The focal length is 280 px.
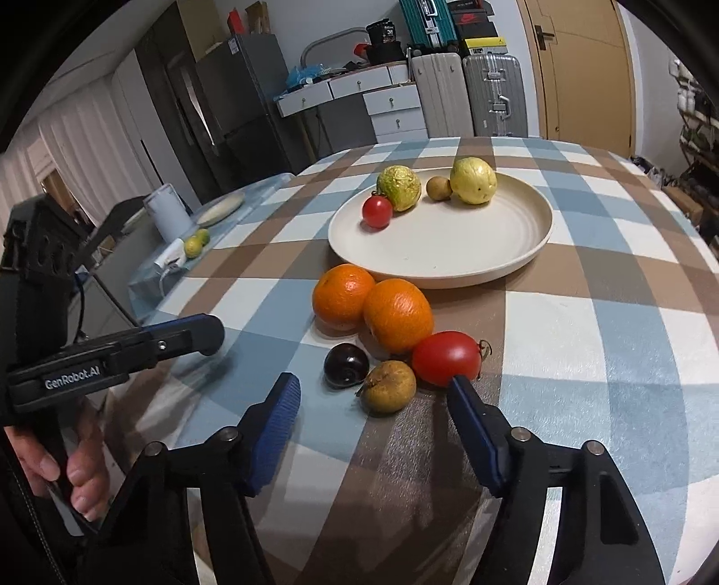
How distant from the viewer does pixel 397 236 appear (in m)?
0.241

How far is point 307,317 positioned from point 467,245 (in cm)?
13.9

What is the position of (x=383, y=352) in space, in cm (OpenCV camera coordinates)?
(0.6, 2.5, 16.2)

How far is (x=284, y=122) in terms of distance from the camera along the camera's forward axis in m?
1.835

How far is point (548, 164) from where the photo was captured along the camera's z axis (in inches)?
12.09

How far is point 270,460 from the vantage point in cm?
7.7

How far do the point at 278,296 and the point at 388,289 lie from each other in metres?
0.132

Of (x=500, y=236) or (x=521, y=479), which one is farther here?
(x=500, y=236)

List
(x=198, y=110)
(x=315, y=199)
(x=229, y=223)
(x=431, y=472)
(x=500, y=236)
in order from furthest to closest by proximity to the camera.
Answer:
1. (x=198, y=110)
2. (x=229, y=223)
3. (x=315, y=199)
4. (x=500, y=236)
5. (x=431, y=472)

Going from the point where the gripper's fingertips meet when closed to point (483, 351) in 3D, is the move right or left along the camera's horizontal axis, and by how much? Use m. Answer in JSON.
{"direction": "right", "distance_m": 0.060}

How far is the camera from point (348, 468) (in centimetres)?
11.8

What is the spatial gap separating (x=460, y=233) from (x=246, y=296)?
0.210 meters

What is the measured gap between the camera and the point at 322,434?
0.135m

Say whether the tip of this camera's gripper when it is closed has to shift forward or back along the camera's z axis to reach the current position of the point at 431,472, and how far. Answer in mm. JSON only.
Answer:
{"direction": "back", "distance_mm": 23}

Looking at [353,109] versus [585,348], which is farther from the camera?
[353,109]

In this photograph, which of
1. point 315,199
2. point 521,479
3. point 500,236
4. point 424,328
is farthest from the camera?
point 315,199

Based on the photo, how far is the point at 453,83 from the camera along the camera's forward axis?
4.270 ft

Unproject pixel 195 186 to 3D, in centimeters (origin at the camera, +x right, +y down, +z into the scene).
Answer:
(-205.5, -143.9, 247.6)

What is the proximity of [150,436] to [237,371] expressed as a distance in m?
0.107

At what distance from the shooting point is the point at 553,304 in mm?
148

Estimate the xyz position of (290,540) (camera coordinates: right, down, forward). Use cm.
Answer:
(-4.0, 11.0, 9.4)

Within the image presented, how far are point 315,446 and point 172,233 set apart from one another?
44.14 inches

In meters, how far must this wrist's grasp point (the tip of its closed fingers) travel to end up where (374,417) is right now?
0.019

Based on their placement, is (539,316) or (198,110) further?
(198,110)

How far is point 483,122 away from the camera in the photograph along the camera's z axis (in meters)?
1.451

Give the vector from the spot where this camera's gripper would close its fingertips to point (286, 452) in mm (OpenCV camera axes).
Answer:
(-48, 41, 2)
